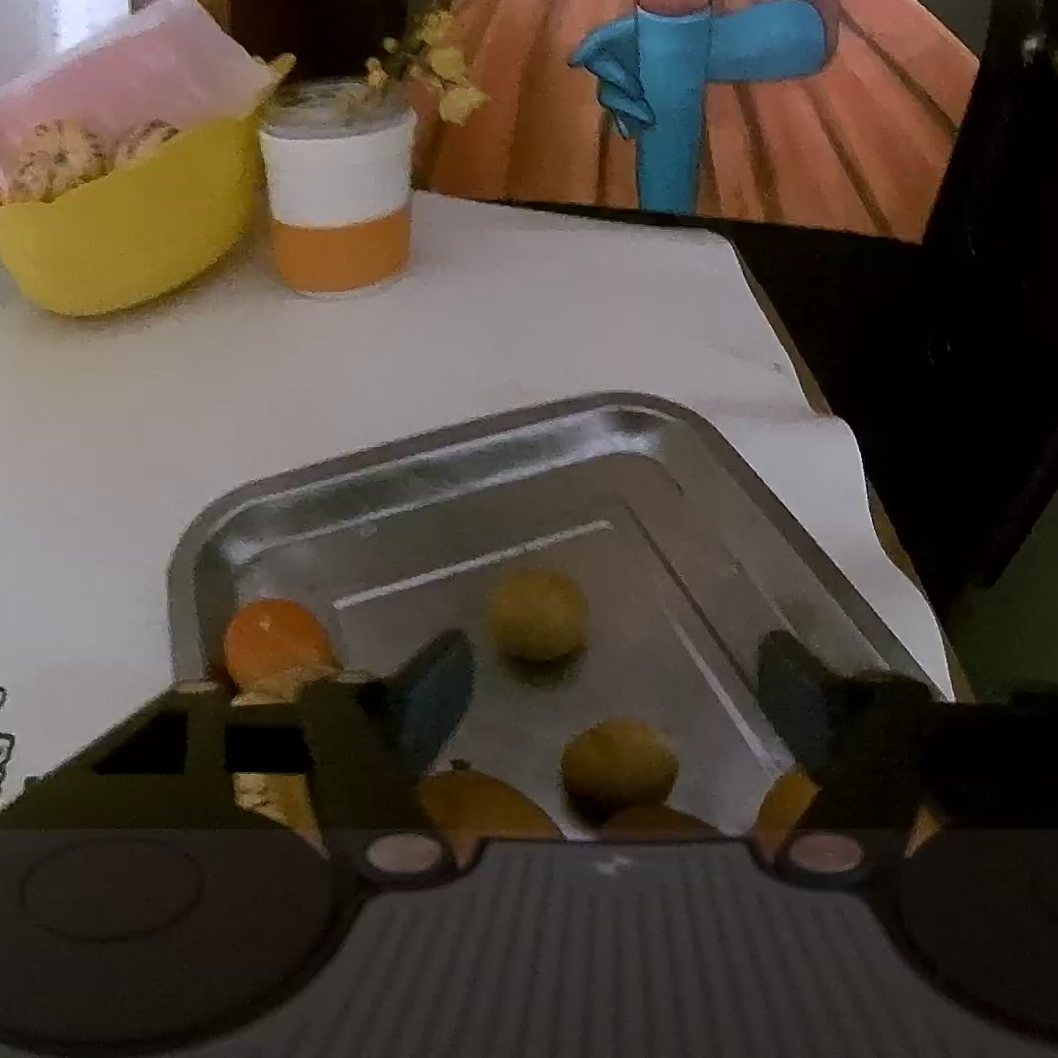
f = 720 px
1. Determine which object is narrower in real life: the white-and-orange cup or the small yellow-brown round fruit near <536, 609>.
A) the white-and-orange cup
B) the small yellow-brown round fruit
B) the small yellow-brown round fruit
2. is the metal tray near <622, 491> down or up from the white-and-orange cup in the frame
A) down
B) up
A) down
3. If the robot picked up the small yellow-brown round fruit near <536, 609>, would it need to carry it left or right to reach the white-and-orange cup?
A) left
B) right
A) left
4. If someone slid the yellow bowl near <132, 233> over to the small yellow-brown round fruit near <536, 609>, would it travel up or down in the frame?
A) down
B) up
A) down
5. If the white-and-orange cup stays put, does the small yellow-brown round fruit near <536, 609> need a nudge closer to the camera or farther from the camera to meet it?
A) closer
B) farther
B) farther
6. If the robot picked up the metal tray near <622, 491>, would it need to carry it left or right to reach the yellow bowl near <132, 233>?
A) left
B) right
A) left
